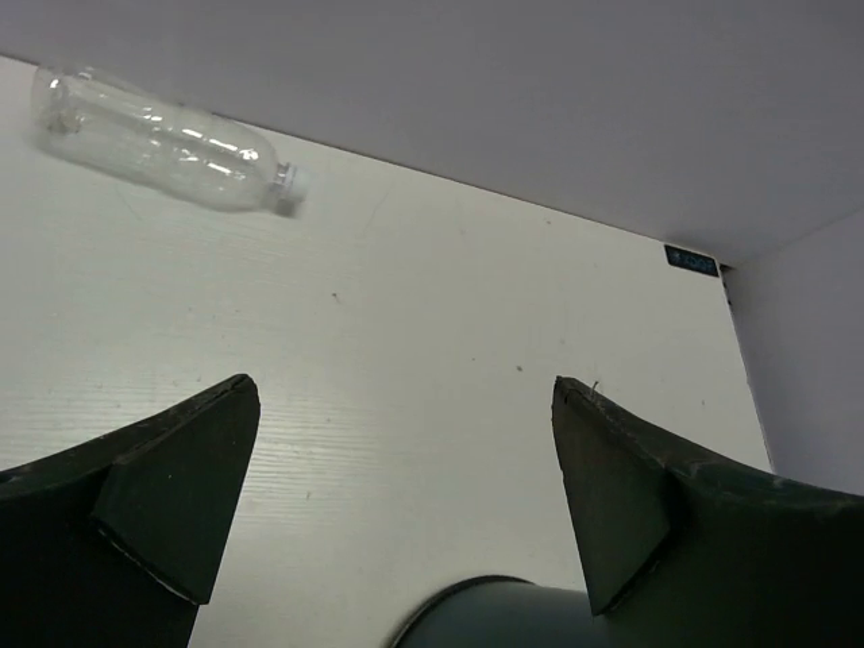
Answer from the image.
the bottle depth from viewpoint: 17.5 in
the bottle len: 9.2 in
